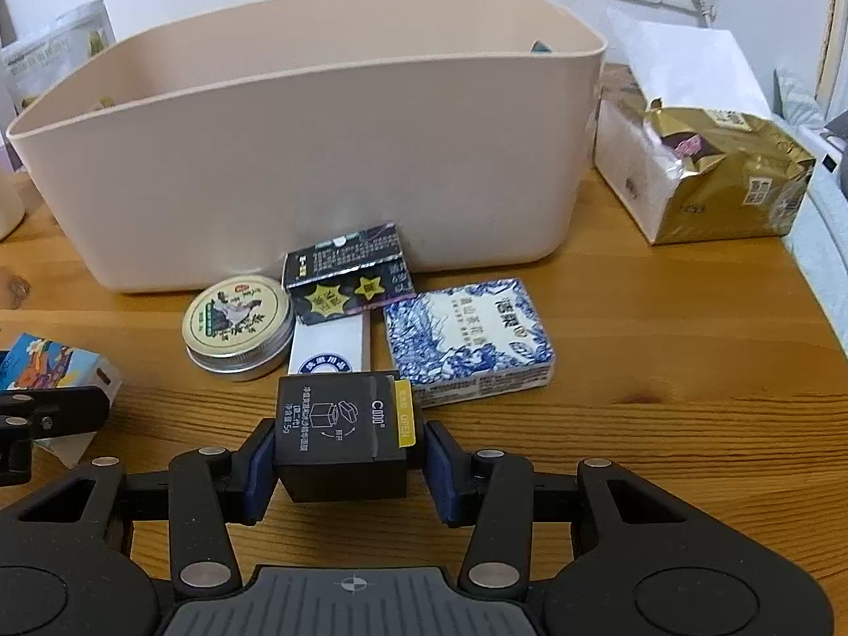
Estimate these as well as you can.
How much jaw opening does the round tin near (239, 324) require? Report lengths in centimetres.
4.9
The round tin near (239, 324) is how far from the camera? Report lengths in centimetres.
20.9
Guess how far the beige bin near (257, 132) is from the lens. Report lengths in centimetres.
17.1
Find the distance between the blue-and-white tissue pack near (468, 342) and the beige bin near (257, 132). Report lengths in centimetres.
11.3
